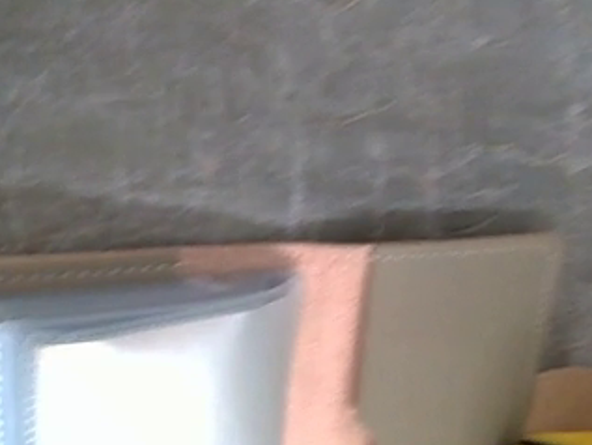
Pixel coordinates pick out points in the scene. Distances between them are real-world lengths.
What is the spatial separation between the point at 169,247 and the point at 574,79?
0.108 meters

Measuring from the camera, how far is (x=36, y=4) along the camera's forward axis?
12.3 cm

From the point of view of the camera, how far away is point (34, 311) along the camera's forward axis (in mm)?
132

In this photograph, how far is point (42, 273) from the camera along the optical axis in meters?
0.134

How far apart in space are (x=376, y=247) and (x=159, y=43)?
67 millimetres

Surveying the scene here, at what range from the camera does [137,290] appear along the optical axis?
0.470 ft

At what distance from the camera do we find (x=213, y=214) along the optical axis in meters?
0.148

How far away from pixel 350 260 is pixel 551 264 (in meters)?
0.063

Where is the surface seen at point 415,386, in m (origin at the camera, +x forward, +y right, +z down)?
(0.180, 0.029, 0.040)

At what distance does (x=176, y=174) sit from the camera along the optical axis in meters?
0.142

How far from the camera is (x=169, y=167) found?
14.1cm

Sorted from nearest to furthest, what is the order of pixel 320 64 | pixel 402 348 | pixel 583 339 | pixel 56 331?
pixel 56 331, pixel 320 64, pixel 402 348, pixel 583 339

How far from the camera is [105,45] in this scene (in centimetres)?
13.0

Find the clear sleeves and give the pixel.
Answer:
[139,434]

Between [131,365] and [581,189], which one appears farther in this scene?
[581,189]

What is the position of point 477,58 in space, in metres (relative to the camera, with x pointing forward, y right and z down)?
(0.169, 0.040, -0.037)

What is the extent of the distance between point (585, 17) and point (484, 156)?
4.1 cm

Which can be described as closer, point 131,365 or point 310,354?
point 131,365
